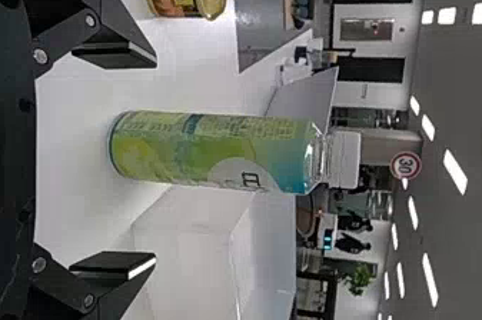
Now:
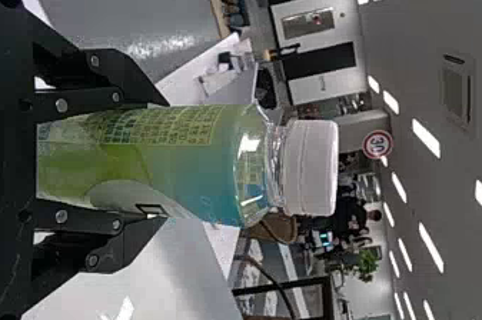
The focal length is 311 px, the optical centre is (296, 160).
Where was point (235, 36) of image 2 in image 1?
[309, 32]
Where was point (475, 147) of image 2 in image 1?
out of view
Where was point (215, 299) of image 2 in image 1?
[280, 261]
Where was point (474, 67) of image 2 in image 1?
out of view
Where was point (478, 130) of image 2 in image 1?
out of view
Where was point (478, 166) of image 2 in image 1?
out of view
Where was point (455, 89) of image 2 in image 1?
out of view
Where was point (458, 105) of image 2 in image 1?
out of view
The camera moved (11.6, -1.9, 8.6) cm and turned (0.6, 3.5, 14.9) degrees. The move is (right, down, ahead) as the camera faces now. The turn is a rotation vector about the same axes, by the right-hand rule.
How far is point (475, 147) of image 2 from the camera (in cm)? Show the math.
In image 1: out of view, so can't triangulate
Estimated depth ≈ 367.8 cm
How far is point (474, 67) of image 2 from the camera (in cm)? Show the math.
In image 1: out of view, so can't triangulate
Estimated depth ≈ 337.7 cm
